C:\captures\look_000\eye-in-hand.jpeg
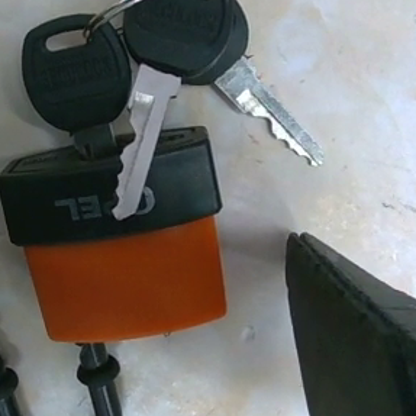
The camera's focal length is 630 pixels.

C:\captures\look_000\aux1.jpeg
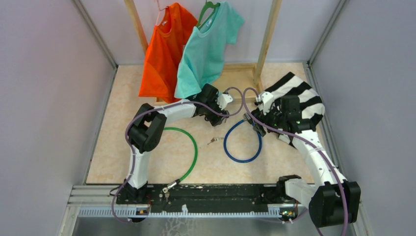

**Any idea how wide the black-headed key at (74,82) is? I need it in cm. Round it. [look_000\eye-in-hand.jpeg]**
2 centimeters

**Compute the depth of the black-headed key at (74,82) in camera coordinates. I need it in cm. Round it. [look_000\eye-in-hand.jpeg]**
13 centimeters

